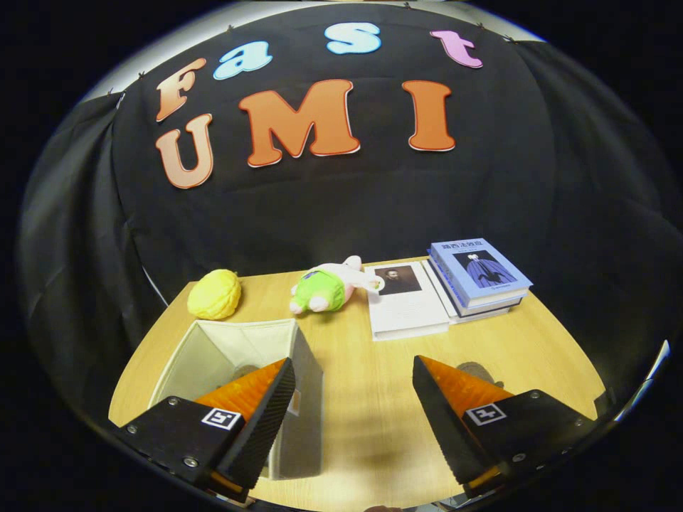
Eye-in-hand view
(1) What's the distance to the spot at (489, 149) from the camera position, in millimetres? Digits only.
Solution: 597
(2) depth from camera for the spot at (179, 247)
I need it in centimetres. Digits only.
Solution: 83.1
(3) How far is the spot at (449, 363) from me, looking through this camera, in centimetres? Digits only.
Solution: 34.1
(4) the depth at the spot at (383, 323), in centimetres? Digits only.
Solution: 43.4
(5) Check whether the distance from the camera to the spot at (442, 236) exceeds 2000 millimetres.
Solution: No
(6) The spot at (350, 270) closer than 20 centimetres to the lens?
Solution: No
